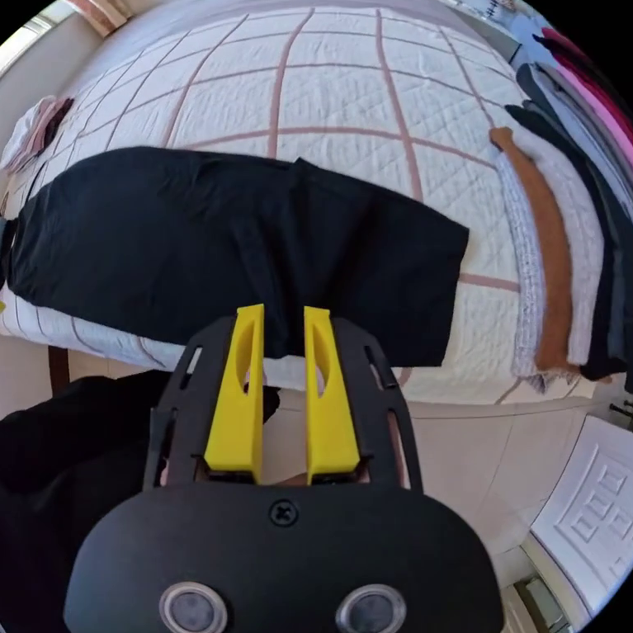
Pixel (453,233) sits 10 inches from the camera.
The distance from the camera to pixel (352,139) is 10 inches.
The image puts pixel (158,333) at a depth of 10 inches.
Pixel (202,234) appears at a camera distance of 10 inches.
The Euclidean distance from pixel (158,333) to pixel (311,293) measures 8 inches.
